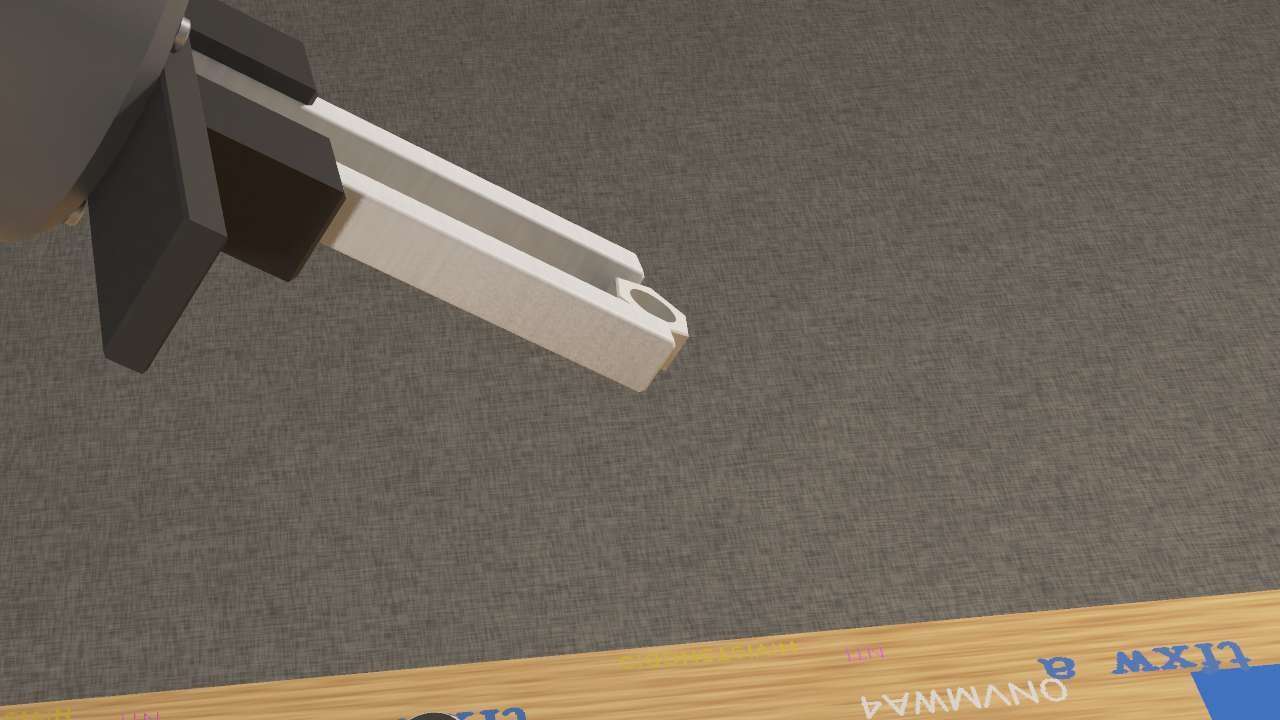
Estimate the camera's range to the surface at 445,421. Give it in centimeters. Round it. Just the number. 217
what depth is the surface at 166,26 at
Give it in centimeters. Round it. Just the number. 38
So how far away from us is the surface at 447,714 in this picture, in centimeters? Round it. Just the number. 87
